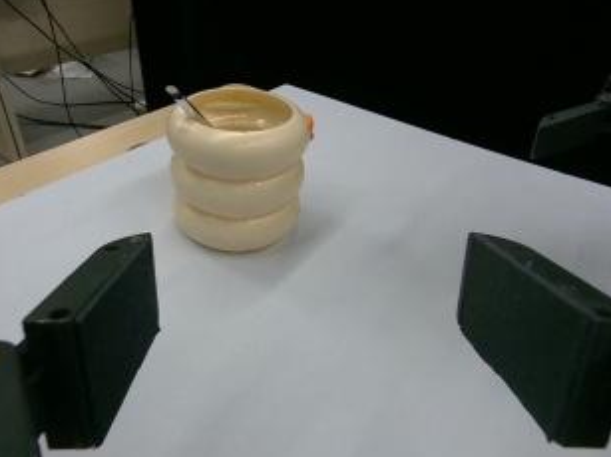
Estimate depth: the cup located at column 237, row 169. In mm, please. 278 mm.
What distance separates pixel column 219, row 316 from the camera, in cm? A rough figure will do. 28 cm.
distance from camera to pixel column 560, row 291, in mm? 75 mm.
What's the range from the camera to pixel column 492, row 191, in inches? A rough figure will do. 18 in.
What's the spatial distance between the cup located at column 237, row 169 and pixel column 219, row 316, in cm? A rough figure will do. 10 cm.
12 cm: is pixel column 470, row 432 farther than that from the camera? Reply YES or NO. YES.
